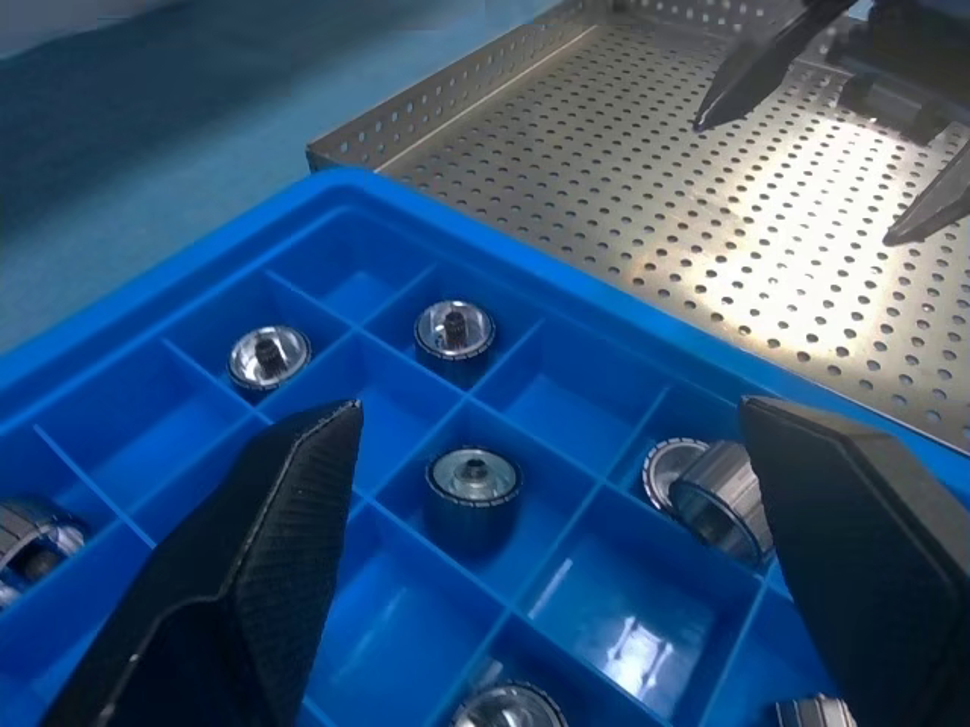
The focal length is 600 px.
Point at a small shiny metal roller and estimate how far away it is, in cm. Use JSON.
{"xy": [506, 705], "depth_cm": 16.2}
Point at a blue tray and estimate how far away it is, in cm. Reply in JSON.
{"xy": [600, 606], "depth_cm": 19.5}
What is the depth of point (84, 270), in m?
0.32
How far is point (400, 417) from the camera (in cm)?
24.2
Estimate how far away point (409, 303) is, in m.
0.25
